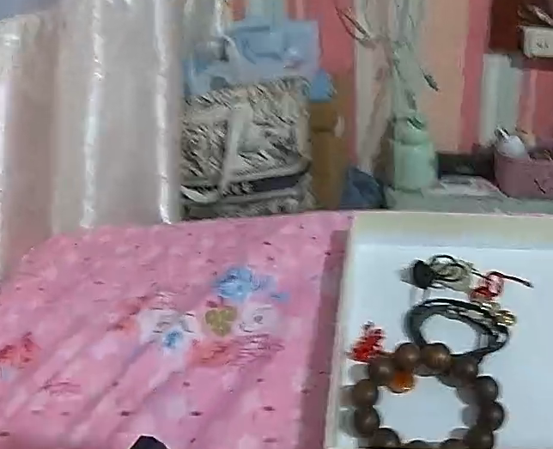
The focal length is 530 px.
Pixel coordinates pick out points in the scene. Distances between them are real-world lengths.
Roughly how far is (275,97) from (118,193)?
0.958 ft

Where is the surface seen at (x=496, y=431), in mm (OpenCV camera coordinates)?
(130, 124, 282)

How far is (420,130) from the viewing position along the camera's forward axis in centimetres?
113.9

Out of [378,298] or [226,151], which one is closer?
[378,298]

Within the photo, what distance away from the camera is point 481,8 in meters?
1.036

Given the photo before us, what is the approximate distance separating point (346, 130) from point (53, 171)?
80.0 cm

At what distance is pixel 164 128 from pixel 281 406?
432mm

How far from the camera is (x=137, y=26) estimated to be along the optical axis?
597 millimetres

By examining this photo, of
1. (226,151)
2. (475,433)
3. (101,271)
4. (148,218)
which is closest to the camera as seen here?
(475,433)

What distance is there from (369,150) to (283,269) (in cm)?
87.4

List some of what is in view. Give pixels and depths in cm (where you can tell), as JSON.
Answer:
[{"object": "brown bead bracelet", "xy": [429, 403]}, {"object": "white tray", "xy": [530, 419], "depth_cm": 28.4}]

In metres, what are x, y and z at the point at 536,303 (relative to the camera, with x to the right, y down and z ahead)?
(0.200, 0.059, 0.373)

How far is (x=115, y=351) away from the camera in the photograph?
369mm

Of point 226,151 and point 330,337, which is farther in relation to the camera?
point 226,151

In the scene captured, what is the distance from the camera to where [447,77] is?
113.0cm

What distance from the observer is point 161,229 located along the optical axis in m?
0.531

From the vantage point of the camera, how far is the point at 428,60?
3.667ft

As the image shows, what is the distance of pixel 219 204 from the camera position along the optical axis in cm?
85.7
